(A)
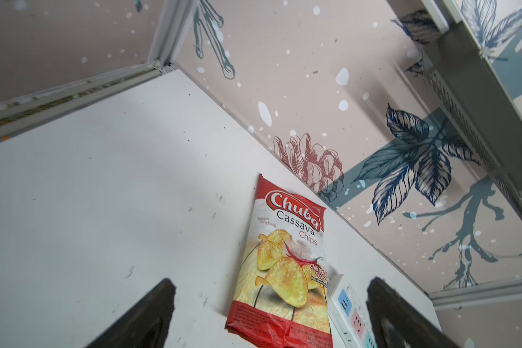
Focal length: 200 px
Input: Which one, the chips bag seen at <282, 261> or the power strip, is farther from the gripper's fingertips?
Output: the power strip
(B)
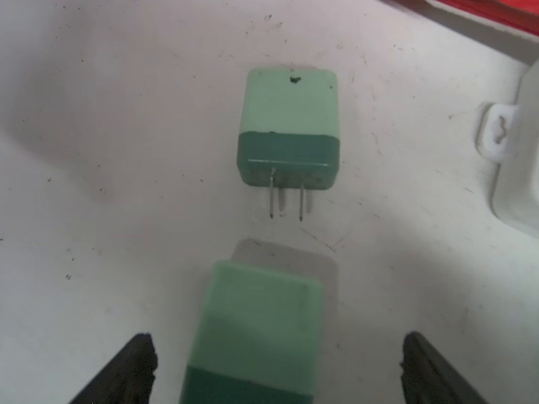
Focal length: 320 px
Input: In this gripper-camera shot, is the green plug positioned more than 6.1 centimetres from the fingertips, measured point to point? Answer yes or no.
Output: yes
